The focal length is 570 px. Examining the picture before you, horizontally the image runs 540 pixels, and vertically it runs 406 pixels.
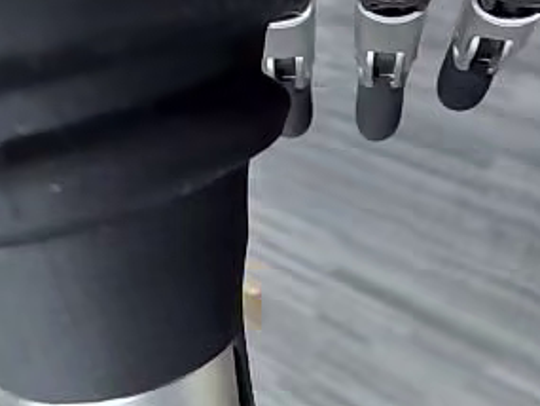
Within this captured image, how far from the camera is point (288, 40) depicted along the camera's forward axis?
0.516 feet

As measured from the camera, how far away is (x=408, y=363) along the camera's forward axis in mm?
962

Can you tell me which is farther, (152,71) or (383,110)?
(383,110)

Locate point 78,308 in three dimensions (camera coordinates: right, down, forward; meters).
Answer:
(-0.021, 0.011, 0.062)

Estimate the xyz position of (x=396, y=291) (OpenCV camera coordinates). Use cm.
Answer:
(20.5, 14.3, 91.3)

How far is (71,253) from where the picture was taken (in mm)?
59

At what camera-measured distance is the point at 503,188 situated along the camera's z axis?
2.409ft

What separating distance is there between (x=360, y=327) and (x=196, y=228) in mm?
975

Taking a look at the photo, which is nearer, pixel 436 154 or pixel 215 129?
pixel 215 129

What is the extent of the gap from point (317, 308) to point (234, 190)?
100.2 centimetres

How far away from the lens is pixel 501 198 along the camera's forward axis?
74.1cm

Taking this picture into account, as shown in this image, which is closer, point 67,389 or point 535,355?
point 67,389

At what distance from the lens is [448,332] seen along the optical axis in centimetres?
88.1

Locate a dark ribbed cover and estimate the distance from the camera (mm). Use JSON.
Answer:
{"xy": [10, 33], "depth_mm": 49}

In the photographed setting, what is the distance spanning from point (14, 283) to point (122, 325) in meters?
0.012

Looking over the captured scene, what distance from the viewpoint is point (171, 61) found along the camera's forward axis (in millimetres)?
56

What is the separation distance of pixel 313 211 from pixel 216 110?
0.896 metres

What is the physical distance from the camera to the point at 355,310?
3.238 ft
